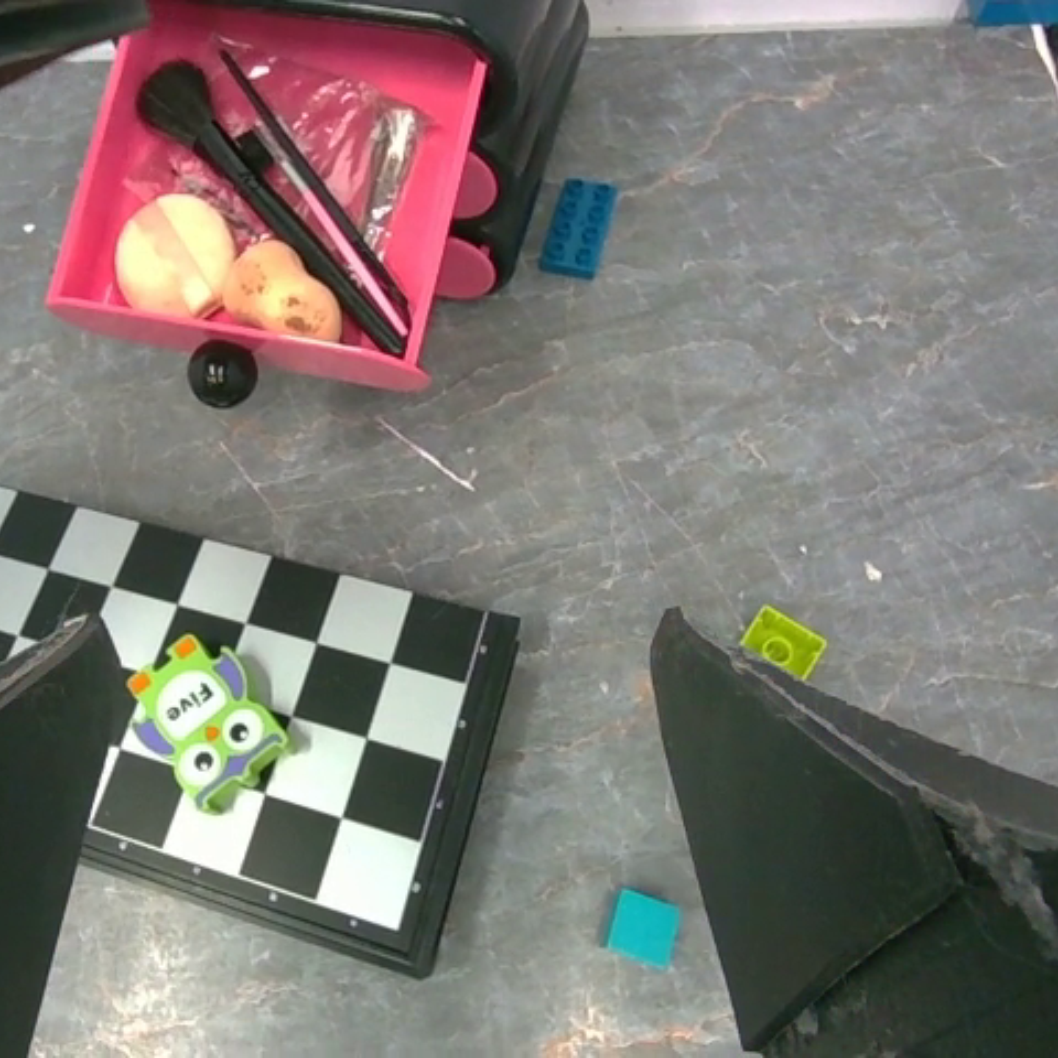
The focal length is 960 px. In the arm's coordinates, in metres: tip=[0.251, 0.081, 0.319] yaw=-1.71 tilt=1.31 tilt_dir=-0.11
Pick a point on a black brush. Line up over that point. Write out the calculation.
Black brush: pixel (173, 98)
Where the gripper would land: (463, 841)
Gap right in the picture: about -0.121 m
Gap up in the picture: about 0.321 m
Picture right, in the arm's axes = (cos(yaw), sin(yaw)) = (cos(-1.71), sin(-1.71)) = (-0.139, -0.990)
Picture up, in the arm's axes = (-sin(yaw), cos(yaw)) = (0.990, -0.139)
Move = gap right * picture right + gap up * picture up = -0.121 * (-0.139, -0.990) + 0.321 * (0.990, -0.139) = (0.335, 0.075) m
New position = tip + move = (0.251, 0.081) + (0.335, 0.075) = (0.586, 0.156) m
Distance to move = sqrt(0.335^2 + 0.075^2) = 0.343 m
Lined up before moving (within 0.02 m)? 0.343 >= 0.02, so no
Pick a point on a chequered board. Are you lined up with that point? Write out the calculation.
Chequered board: pixel (380, 662)
Where the gripper would land: (463, 841)
Gap right in the picture: about -0.035 m
Gap up in the picture: about 0.078 m
Picture right, in the arm's axes = (cos(yaw), sin(yaw)) = (cos(-1.71), sin(-1.71)) = (-0.139, -0.990)
Picture up, in the arm's axes = (-sin(yaw), cos(yaw)) = (0.990, -0.139)
Move = gap right * picture right + gap up * picture up = -0.035 * (-0.139, -0.990) + 0.078 * (0.990, -0.139) = (0.082, 0.024) m
New position = tip + move = (0.251, 0.081) + (0.082, 0.024) = (0.333, 0.105) m
Distance to move = sqrt(0.082^2 + 0.024^2) = 0.085 m
Lined up (within 0.02 m)? 0.085 >= 0.02, so no
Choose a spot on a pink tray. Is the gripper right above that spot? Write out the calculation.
Pink tray: pixel (426, 67)
Where the gripper would land: (463, 841)
Gap right in the picture: about -0.001 m
Gap up in the picture: about 0.315 m
Picture right, in the arm's axes = (cos(yaw), sin(yaw)) = (cos(-1.71), sin(-1.71)) = (-0.139, -0.990)
Picture up, in the arm's axes = (-sin(yaw), cos(yaw)) = (0.990, -0.139)
Move = gap right * picture right + gap up * picture up = -0.001 * (-0.139, -0.990) + 0.315 * (0.990, -0.139) = (0.312, -0.043) m
New position = tip + move = (0.251, 0.081) + (0.312, -0.043) = (0.563, 0.038) m
Distance to move = sqrt(0.312^2 + (-0.043)^2) = 0.315 m
Lined up (within 0.02 m)? 0.315 >= 0.02, so no
